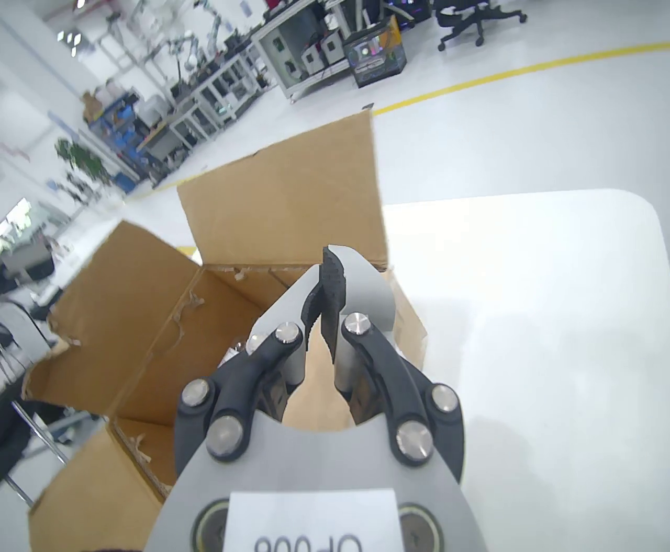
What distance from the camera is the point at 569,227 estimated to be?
0.293m

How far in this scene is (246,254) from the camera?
0.310 meters

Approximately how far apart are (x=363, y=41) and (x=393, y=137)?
1251 millimetres

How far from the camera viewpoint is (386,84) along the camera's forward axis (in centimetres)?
224.3

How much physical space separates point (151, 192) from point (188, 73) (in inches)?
86.32

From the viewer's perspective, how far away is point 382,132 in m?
1.839

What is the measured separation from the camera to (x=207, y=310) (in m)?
0.393

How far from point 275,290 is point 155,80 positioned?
20.011 ft

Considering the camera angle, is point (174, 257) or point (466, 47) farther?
point (466, 47)

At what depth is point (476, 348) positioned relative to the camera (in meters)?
0.280

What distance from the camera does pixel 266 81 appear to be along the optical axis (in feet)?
14.734

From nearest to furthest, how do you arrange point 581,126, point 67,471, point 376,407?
point 376,407
point 67,471
point 581,126

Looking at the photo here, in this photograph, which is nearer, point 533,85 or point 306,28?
point 533,85

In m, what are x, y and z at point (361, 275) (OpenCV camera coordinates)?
(0.014, 0.004, 0.102)

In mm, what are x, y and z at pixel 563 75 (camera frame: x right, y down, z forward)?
(1366, -1094, 1266)

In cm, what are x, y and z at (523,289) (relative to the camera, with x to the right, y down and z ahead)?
(23.4, 2.8, 28.5)

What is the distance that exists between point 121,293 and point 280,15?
3566 millimetres

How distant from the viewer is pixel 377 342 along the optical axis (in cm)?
8.0

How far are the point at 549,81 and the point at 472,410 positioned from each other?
77.71 inches

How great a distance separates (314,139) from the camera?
202 mm

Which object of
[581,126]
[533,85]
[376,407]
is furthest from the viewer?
[533,85]

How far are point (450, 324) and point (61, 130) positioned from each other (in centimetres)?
652.9

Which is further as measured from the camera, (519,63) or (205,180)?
(519,63)
